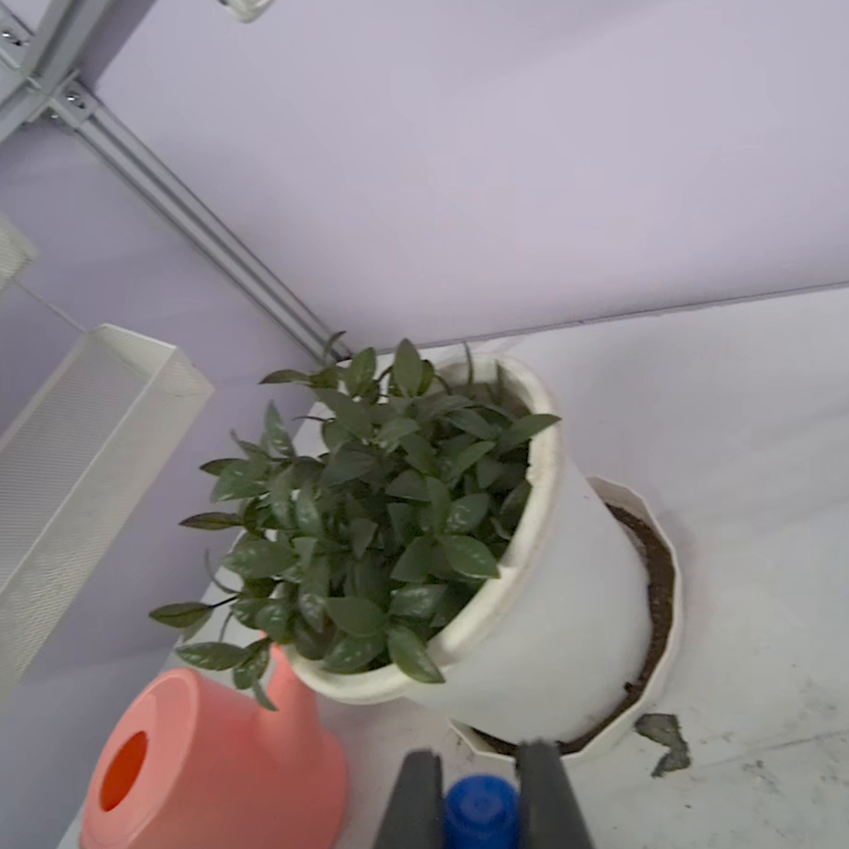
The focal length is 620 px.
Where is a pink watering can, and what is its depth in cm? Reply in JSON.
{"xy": [220, 778], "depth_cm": 33.5}
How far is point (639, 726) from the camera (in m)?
0.312
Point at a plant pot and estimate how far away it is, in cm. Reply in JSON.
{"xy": [538, 656], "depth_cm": 26.5}
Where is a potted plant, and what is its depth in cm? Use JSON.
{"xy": [434, 564], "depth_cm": 24.3}
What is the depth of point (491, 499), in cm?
25.6
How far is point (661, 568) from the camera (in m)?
0.346
